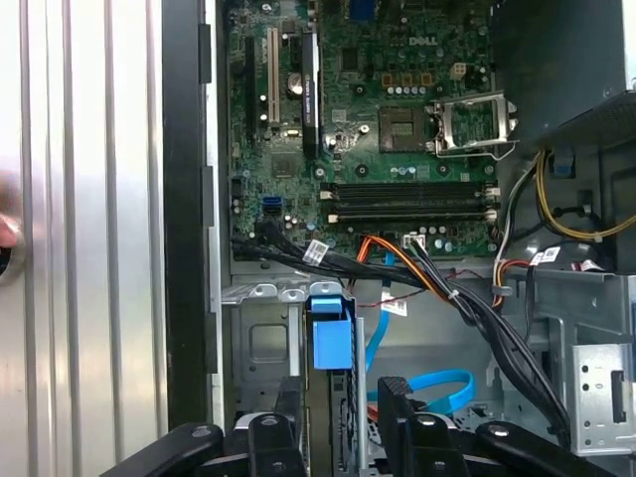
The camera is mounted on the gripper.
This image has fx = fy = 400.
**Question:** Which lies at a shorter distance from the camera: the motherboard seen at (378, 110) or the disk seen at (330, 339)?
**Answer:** Of the motherboard seen at (378, 110) and the disk seen at (330, 339), nearest the camera position is the disk.

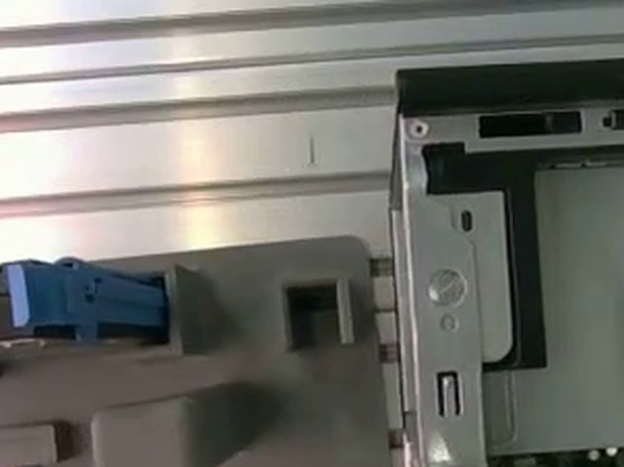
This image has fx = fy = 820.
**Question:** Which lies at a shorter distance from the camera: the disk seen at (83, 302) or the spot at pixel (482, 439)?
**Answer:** Of the disk seen at (83, 302) and the spot at pixel (482, 439), nearest the camera position is the spot at pixel (482, 439).

